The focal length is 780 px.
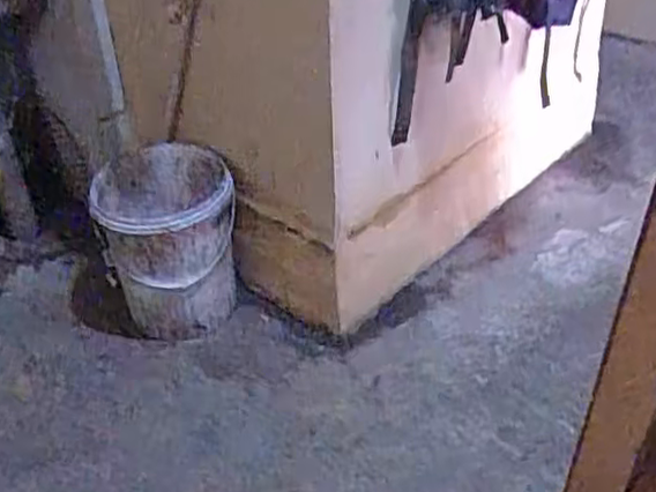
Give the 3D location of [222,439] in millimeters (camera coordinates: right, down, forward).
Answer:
(-212, 387, 1570)

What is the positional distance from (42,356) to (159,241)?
0.395 meters

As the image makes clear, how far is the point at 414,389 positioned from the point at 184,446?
486 millimetres

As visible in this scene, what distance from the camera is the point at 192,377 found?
166.8 centimetres

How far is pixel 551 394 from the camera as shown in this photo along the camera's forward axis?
1.633 meters

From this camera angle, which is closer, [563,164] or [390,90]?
[390,90]

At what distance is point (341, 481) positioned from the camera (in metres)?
1.506

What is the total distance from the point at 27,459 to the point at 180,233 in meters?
0.524

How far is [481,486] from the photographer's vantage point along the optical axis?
1501mm

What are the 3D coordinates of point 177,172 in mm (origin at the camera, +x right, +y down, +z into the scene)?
(-328, -160, 1679)

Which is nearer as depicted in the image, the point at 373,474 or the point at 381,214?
the point at 373,474

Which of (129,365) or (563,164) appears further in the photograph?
(563,164)

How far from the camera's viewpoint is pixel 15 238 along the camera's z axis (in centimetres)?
178.7

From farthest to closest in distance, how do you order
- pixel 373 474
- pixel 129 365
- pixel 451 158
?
pixel 451 158
pixel 129 365
pixel 373 474

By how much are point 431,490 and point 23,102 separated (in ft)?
3.902

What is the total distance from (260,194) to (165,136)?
0.856 ft

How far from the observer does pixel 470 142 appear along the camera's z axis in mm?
1976

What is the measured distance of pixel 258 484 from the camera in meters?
1.509

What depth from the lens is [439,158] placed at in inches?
75.41

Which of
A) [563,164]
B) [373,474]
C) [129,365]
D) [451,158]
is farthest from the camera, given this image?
[563,164]

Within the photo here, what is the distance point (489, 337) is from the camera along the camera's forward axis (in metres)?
1.783

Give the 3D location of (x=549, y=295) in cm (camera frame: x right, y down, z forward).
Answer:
(50.1, 11.1, 180.9)

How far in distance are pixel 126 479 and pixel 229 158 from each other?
665mm
